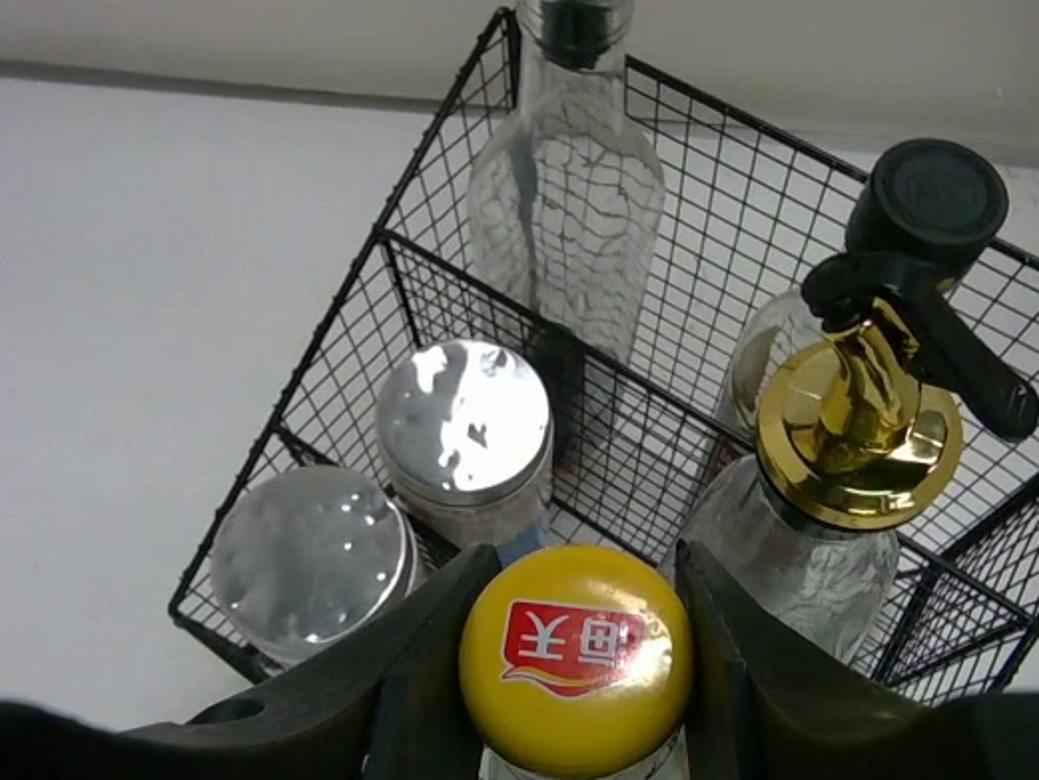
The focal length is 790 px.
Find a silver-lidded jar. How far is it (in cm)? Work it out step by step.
Position in the image: (463, 409)
Edge pixels: (379, 451), (551, 451)
Size in pixels = 551 - 379 = 172 px
Real size ≈ 5.5 cm
Distance from the camera = focal length × real size / size in pixels = 790 × 5.5 / 172 = 25.3 cm
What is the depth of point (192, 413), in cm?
45.6
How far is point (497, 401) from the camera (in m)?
0.259
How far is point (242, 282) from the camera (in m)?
0.499
